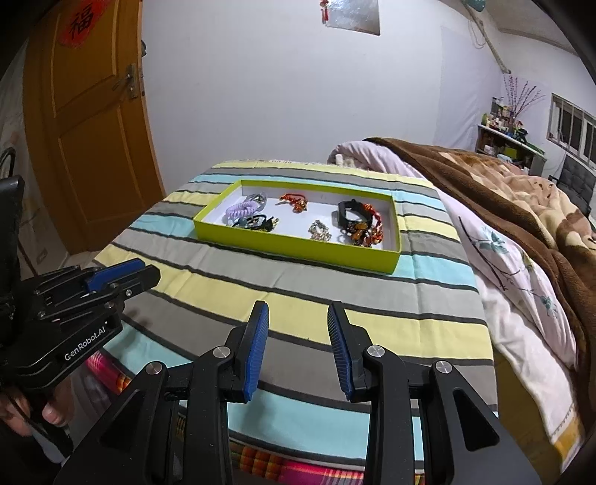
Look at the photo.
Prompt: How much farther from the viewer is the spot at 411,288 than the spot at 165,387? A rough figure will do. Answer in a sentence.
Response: The extra depth of the spot at 411,288 over the spot at 165,387 is 0.18 metres.

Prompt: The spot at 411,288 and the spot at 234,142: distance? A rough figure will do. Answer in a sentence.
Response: The 3D distance between the spot at 411,288 and the spot at 234,142 comes to 1.35 metres.

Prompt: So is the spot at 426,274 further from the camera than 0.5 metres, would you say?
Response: no

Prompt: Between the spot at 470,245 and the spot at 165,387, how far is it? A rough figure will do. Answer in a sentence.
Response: Measured point to point, the spot at 165,387 and the spot at 470,245 are 0.56 metres apart.

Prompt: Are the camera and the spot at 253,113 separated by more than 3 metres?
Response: no

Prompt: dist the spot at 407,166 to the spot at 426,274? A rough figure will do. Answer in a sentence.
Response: The real-world distance between the spot at 407,166 and the spot at 426,274 is approximately 0.51 metres.

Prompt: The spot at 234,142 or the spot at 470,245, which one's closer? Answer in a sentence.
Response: Between the spot at 234,142 and the spot at 470,245, the nearer to the camera turns out to be the spot at 470,245.

